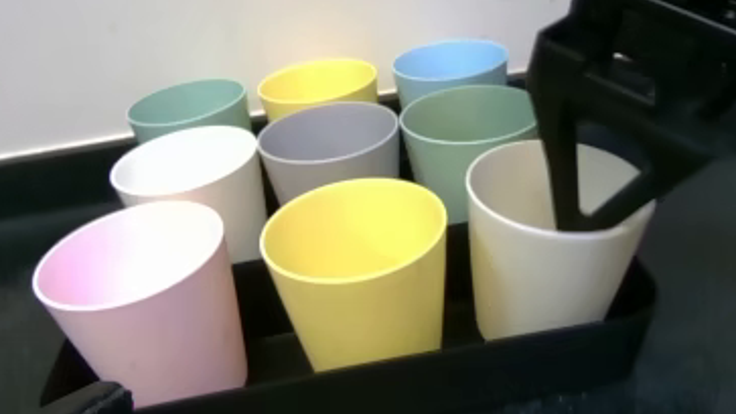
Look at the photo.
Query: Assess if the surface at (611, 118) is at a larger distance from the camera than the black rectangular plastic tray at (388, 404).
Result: No.
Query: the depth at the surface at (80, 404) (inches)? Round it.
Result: About 3 in.
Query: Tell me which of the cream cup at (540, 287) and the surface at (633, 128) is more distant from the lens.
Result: The cream cup at (540, 287).
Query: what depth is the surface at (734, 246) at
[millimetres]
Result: About 364 mm.
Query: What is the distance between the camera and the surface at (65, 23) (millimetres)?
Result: About 496 mm.
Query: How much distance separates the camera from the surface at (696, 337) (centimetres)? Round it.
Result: About 31 cm.
